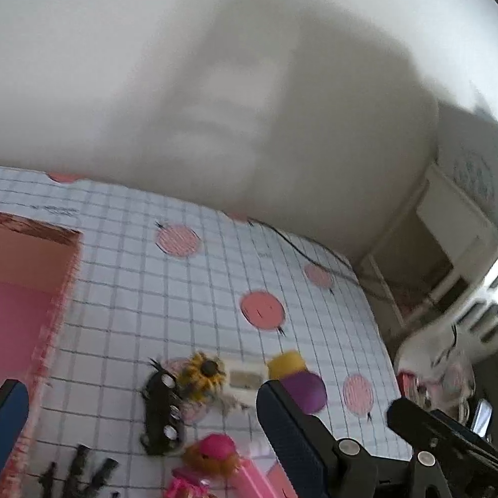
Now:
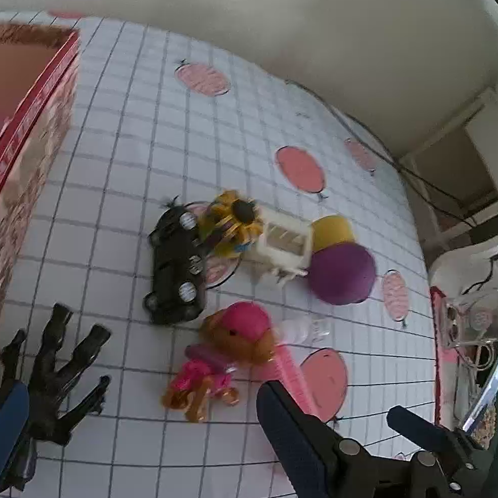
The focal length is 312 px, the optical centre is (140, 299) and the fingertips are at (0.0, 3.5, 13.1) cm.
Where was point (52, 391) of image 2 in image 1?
out of view
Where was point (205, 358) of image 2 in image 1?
[186, 475]
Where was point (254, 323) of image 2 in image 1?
[222, 448]
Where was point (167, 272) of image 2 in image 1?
[155, 418]
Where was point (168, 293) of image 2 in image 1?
[157, 432]
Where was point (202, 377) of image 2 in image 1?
[185, 488]
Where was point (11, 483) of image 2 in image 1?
out of view
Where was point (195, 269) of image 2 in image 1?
[174, 415]
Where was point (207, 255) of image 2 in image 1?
[184, 401]
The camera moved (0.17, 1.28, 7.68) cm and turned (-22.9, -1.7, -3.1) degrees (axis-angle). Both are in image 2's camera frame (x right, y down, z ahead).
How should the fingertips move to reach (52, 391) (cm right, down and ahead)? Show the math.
In image 1: out of view, so can't triangulate
Estimated depth: about 14.9 cm
Right of the camera: about -4.5 cm
Down from the camera: about 4.7 cm
Offset = (right, down, depth) - fingertips = (-4.5, 4.7, 14.9) - (0.0, 3.5, 13.1) = (-4.5, 1.2, 1.8) cm
Between the fingers? no
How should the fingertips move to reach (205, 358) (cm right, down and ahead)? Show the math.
In image 1: (186, 475)
Lens distortion: too large to triangulate
Estimated depth: about 16.1 cm
Right of the camera: about 3.5 cm
Down from the camera: about 3.1 cm
Offset = (right, down, depth) - fingertips = (3.5, 3.1, 16.1) - (0.0, 3.5, 13.1) = (3.5, -0.4, 3.0) cm
Between the fingers? no
